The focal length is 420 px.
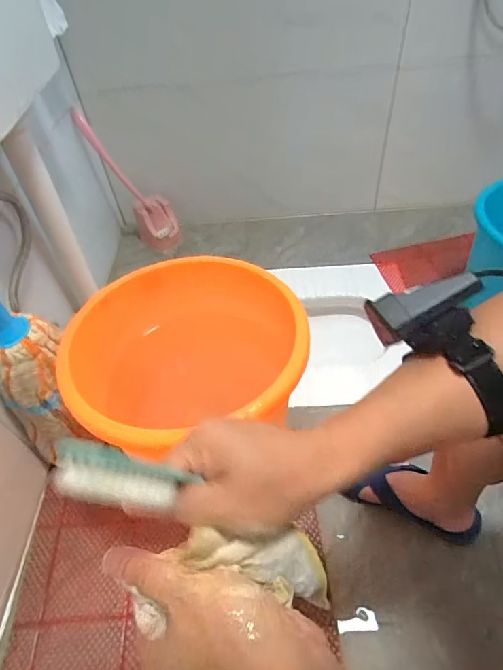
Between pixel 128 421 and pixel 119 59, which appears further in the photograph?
pixel 119 59

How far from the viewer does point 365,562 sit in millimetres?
681

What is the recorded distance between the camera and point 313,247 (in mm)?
1249

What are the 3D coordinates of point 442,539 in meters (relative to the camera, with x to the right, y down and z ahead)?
(0.320, 0.342, 0.699)

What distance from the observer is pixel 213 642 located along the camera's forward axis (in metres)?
0.203

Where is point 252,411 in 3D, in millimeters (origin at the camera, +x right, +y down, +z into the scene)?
(1, 94, 511)

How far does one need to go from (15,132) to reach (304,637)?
76.6cm

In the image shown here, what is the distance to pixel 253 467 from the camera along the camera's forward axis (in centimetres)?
25.1

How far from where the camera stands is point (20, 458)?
0.713 metres

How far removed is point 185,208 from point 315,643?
4.708 feet

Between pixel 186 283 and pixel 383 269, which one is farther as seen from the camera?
pixel 383 269

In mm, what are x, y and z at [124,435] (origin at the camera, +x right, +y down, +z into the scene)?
(-148, 118, 488)

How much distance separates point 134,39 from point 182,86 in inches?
7.10

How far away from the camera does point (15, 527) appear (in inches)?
27.34

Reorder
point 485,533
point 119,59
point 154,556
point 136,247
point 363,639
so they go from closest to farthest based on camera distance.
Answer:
point 154,556 → point 363,639 → point 485,533 → point 119,59 → point 136,247

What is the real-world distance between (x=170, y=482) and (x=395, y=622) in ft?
1.955

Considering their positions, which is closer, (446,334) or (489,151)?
(446,334)

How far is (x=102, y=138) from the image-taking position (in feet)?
4.041

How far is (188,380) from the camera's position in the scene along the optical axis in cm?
89.7

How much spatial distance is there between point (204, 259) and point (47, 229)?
0.355 metres

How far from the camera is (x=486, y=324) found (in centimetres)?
29.0

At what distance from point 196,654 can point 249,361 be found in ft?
2.318

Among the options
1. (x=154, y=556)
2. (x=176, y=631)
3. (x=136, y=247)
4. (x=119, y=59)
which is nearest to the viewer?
(x=176, y=631)
